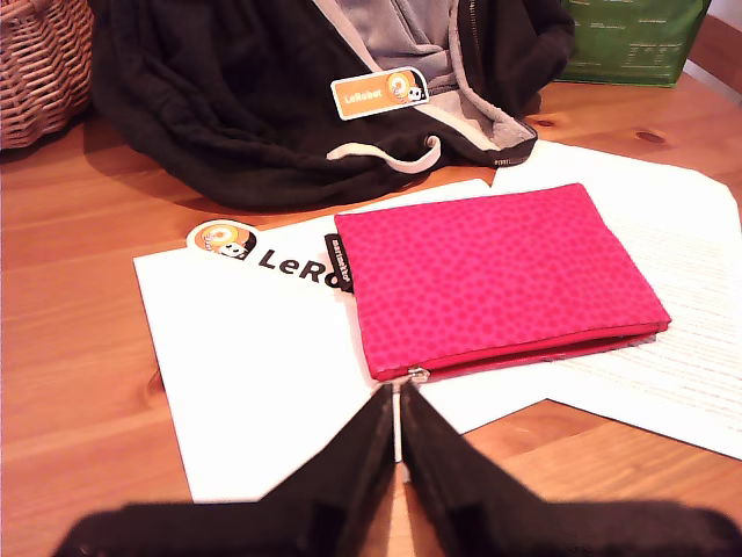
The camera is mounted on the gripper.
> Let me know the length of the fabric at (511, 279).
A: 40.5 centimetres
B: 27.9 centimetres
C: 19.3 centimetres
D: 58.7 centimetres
C
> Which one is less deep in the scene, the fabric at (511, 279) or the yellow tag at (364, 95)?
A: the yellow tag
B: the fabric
B
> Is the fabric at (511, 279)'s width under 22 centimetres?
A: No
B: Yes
B
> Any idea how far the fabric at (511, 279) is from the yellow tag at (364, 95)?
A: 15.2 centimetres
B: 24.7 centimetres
B
